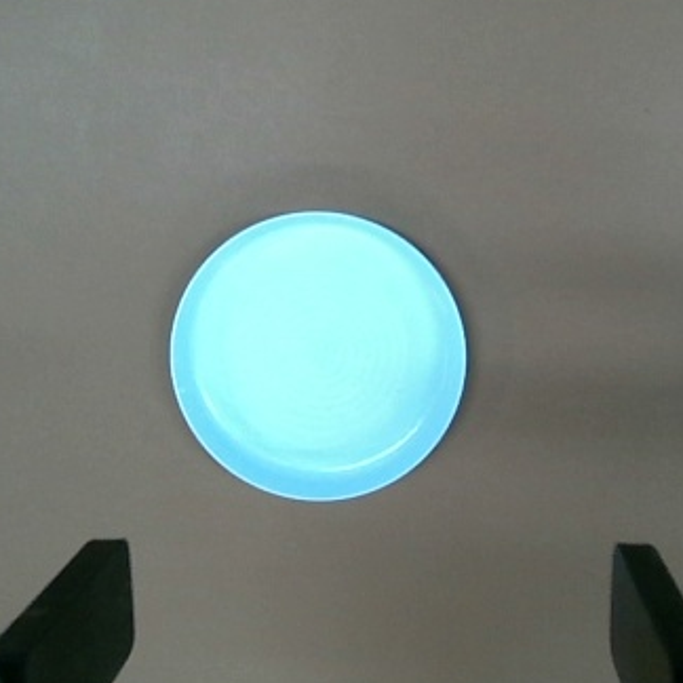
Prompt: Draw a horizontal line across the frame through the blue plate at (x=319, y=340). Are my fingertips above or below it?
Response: below

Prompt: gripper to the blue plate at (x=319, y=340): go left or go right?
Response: left

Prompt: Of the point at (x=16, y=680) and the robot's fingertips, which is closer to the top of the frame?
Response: the robot's fingertips

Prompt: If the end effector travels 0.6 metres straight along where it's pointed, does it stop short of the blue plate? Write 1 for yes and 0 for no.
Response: 0

